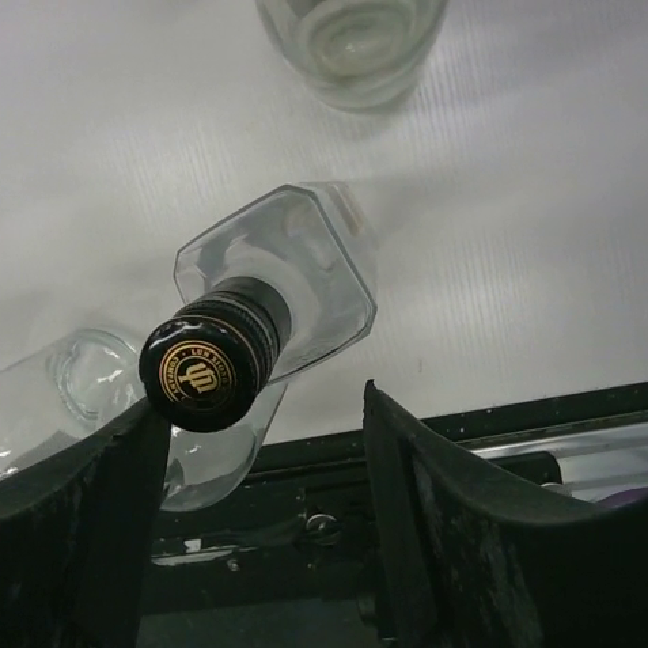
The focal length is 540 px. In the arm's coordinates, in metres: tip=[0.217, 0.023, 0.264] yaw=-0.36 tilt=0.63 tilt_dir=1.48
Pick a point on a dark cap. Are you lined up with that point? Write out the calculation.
Dark cap: at (207, 360)
Where the gripper would land if lowered vertically: (295, 348)
Error right in the image ≈ -0.006 m
Error up in the image ≈ 0.020 m, ignoring height (the point only appears below the landing spot because of the viewpoint)
Image right, in the arm's axes = (cos(yaw), sin(yaw)) = (cos(-0.36), sin(-0.36)) = (0.936, -0.352)
Image up, in the arm's axes = (-sin(yaw), cos(yaw)) = (0.352, 0.936)
Move = error right · image right + error up · image up = -0.006 · (0.936, -0.352) + 0.020 · (0.352, 0.936) = (0.001, 0.021) m
Target = tip + move = (0.217, 0.023) + (0.001, 0.021) = (0.218, 0.044) m
Length of the move = √(0.001² + 0.021²) = 0.021 m
Lined up (within 0.02 m)? 0.021 ≥ 0.02, so no
